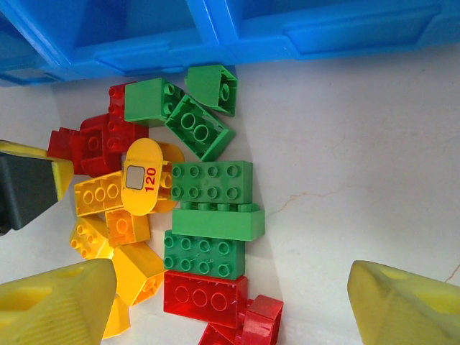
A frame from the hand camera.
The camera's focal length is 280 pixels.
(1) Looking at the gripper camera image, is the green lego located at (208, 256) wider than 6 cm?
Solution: no
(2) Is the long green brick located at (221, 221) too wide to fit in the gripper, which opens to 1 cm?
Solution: yes
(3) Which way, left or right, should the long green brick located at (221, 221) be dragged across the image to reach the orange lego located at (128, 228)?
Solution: left
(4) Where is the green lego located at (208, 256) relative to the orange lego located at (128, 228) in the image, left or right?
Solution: right
